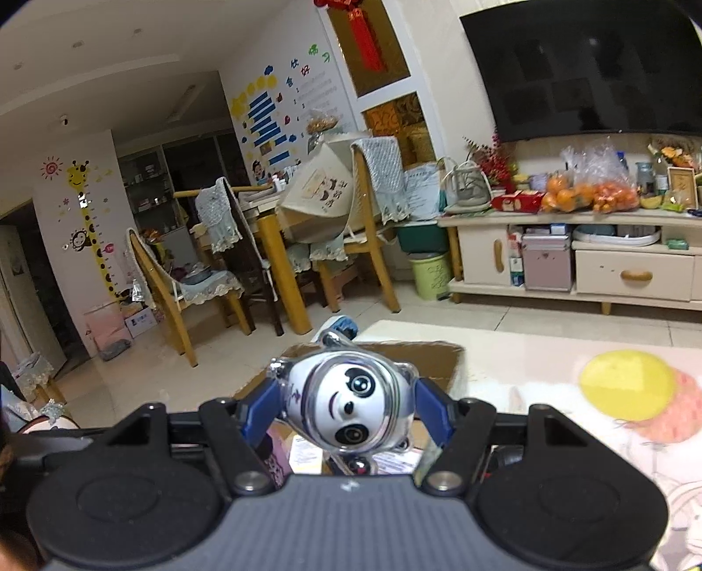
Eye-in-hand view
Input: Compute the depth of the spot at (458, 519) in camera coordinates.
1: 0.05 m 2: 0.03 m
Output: 1: 0.05 m
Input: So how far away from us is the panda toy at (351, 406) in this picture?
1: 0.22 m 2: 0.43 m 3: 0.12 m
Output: 3: 0.12 m
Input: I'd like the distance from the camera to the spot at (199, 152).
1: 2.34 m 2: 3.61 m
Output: 2: 3.61 m
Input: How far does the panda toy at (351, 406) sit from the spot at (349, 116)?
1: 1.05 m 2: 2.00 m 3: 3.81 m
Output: 2: 2.00 m
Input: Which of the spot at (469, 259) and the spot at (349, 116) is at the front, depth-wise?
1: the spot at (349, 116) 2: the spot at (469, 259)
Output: 2: the spot at (469, 259)
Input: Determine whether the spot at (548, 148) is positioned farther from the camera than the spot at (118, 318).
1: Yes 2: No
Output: 2: No
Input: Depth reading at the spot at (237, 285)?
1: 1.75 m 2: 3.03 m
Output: 1: 1.75 m
